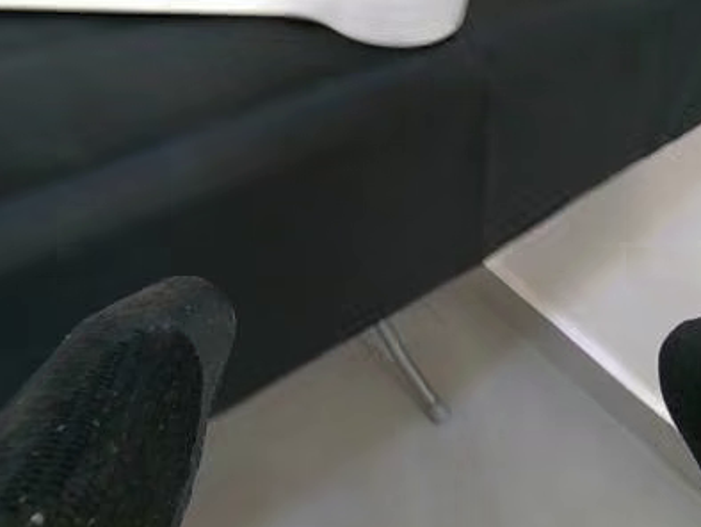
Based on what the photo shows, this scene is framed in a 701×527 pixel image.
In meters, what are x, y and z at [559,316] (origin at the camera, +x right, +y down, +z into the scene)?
(0.274, 0.069, 0.939)

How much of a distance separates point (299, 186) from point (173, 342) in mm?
207

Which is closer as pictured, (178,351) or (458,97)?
(178,351)

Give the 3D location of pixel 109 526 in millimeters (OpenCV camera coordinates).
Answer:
(-21, 23, 66)

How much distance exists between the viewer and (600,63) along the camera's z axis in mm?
356

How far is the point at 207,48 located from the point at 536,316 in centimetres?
76.8

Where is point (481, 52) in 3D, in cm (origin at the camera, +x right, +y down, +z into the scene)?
(5.6, -9.0, 30.2)

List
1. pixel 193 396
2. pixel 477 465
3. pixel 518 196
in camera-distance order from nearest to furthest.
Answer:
pixel 193 396 → pixel 518 196 → pixel 477 465

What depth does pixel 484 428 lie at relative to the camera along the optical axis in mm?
913

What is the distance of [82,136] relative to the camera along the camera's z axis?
0.244m

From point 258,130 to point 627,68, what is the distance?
22.1 cm

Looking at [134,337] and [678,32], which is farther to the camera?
[678,32]

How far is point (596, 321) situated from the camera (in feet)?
2.919

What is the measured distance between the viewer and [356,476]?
2.872 feet

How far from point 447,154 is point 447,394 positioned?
0.657 meters

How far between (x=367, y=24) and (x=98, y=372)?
0.240m

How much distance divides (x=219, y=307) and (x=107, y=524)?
3.9 cm

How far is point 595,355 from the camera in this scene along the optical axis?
2.979 ft

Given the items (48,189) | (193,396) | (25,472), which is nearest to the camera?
(25,472)

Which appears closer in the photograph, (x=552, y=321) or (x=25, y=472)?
(x=25, y=472)

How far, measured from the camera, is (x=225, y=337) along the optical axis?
0.100m

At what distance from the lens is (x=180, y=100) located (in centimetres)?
26.0

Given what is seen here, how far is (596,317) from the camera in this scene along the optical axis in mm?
887
